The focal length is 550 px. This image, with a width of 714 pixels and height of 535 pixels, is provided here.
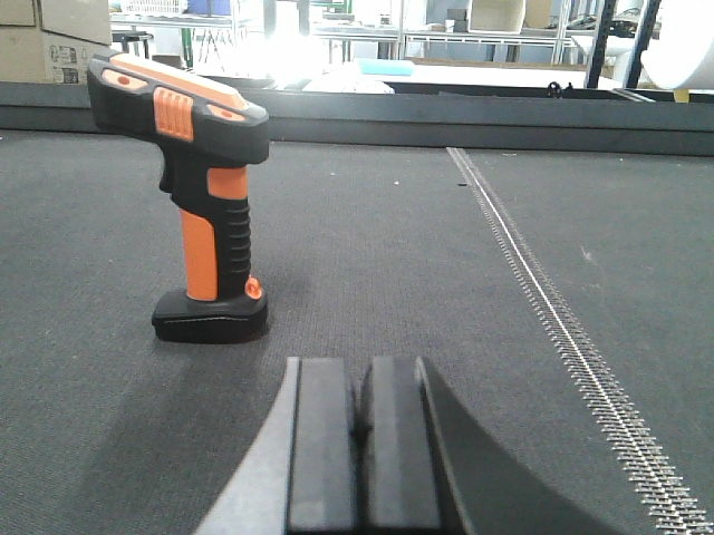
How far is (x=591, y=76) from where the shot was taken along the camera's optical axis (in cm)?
187.1

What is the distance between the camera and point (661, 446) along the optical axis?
309mm

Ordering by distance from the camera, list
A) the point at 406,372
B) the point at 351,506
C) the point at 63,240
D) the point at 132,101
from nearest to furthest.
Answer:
the point at 351,506 → the point at 406,372 → the point at 132,101 → the point at 63,240

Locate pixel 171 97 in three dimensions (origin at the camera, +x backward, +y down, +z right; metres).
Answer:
(-0.315, -0.087, -0.105)

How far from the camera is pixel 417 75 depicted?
217.0 cm

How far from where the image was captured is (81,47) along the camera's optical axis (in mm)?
1019

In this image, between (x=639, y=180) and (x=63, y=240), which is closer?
(x=63, y=240)

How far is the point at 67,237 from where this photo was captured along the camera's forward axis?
1.773ft

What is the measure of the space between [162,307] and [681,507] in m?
0.326

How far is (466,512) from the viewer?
6.7 cm

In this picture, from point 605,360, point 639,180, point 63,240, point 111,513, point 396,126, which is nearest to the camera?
point 111,513

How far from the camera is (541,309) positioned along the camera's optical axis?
443 mm

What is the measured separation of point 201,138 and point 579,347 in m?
0.291

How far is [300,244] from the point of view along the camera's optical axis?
1.800 ft

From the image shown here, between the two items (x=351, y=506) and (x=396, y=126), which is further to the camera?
(x=396, y=126)

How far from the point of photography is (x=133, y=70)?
320mm

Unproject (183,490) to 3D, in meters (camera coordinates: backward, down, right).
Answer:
(-0.272, 0.118, -0.084)

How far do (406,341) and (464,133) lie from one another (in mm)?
601

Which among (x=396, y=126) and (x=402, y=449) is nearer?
(x=402, y=449)

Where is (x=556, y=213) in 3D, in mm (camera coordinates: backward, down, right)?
(-648, -43, 233)

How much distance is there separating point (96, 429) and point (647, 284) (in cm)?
44.0

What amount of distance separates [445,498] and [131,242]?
51.5 cm

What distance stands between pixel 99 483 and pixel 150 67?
230 mm
